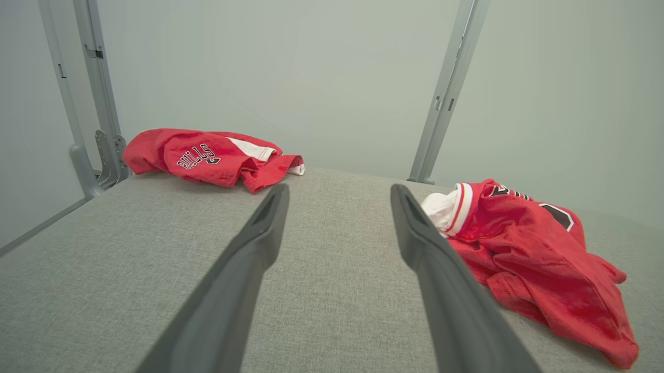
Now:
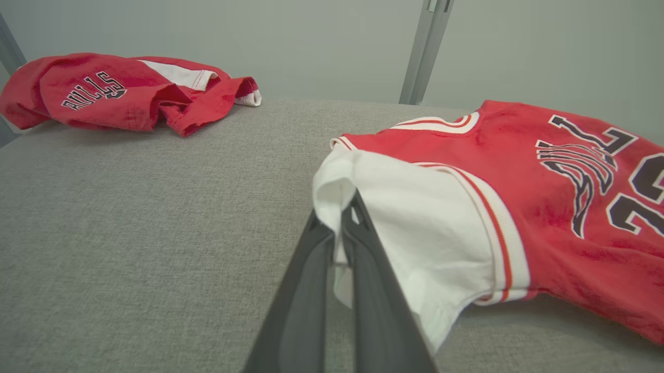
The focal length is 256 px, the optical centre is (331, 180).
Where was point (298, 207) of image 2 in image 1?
[329, 249]
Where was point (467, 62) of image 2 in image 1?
[467, 150]
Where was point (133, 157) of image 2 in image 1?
[220, 204]
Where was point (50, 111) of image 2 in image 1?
[169, 167]
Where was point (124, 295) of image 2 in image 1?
hidden
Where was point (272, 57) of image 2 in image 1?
[309, 134]
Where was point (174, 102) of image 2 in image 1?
[248, 169]
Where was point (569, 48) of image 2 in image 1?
[556, 144]
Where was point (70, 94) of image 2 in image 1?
[182, 157]
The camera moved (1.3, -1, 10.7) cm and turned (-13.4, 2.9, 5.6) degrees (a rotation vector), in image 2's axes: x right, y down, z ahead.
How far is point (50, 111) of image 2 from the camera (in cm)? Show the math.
Same point in image 1: (169, 167)
Lens distortion: too large to triangulate
Estimated depth ≈ 22.1 cm
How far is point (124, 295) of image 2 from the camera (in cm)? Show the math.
Same point in image 1: hidden, so can't triangulate
Estimated depth ≈ 13.7 cm
